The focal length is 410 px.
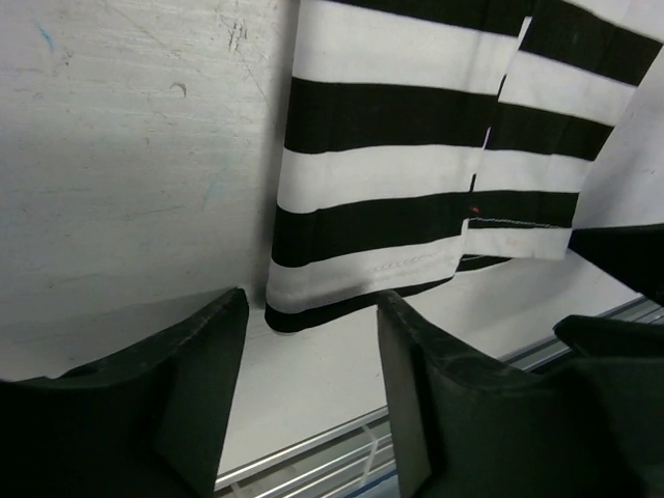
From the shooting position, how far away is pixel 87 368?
0.078 m

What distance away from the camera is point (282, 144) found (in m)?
0.128

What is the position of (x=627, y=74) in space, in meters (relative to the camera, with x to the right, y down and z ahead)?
(0.147, -0.087, 0.196)

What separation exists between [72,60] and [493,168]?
0.161 metres

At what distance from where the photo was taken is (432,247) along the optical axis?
170 mm

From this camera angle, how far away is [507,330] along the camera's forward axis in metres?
0.303

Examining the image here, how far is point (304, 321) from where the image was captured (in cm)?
15.3

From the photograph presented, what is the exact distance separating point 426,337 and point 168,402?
5.8 cm

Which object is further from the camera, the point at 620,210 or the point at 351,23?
the point at 620,210

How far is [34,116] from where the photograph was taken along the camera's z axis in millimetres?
92

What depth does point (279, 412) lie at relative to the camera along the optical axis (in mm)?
207

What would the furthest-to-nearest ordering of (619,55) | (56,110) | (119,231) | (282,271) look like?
(619,55) → (282,271) → (119,231) → (56,110)

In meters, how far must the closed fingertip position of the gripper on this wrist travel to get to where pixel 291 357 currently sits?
0.051

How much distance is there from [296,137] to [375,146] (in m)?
0.031

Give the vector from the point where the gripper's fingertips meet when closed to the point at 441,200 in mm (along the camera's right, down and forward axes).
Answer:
(52, -38, 14)

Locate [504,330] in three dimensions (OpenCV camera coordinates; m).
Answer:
(0.134, 0.058, 0.301)

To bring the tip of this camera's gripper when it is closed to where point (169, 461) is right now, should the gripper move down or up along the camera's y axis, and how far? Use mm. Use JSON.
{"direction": "down", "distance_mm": 23}

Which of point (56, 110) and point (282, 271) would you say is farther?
point (282, 271)

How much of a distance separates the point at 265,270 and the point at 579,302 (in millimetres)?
320

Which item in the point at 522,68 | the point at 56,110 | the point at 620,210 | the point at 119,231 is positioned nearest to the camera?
the point at 56,110

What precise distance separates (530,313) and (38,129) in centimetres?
31.9

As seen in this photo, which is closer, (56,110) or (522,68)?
(56,110)

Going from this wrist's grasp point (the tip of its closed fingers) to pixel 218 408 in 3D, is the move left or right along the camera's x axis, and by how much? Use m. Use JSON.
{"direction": "left", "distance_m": 0.023}

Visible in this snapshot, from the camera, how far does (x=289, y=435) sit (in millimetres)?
225

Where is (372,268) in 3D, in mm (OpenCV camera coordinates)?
(19, 6, 158)

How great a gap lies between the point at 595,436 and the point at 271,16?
0.112 metres

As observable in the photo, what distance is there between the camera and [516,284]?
0.269 meters
